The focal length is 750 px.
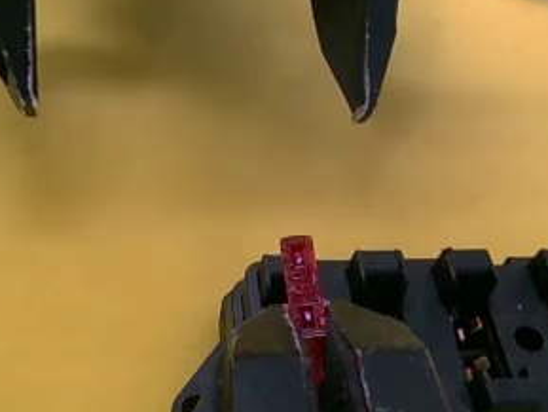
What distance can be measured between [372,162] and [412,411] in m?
0.131

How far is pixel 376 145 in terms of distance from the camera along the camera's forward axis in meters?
0.200

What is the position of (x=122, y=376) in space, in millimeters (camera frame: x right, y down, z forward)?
(-30, 34, 145)

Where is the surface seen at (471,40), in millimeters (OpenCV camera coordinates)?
(62, -52, 239)

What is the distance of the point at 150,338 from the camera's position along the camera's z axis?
15.2 centimetres

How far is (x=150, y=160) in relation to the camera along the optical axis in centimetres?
18.5

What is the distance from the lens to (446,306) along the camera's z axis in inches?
5.40

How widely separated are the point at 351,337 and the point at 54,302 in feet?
0.304

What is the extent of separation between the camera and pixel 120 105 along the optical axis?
0.644 ft

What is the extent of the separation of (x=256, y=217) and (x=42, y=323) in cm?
5.6

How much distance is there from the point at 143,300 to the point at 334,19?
8.7 cm

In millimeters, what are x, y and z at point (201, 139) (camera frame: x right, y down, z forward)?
(-19, -17, 192)

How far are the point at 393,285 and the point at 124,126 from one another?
3.52 inches

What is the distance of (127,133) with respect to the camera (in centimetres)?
19.0

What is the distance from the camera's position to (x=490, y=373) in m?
0.132

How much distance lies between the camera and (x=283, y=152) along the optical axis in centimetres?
19.3

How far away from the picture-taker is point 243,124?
0.198 meters
